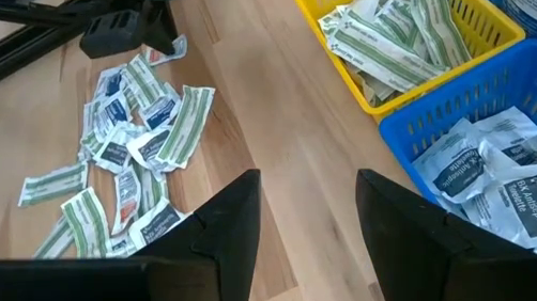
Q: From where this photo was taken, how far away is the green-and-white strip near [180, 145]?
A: approximately 33.7 cm
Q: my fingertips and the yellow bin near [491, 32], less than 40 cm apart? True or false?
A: true
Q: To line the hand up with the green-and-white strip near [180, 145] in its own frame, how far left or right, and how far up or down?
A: left 10.9 cm, down 8.4 cm
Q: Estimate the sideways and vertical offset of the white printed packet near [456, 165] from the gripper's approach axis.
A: right 10.5 cm, down 5.1 cm
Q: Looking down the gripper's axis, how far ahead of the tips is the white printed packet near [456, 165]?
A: approximately 10.7 cm
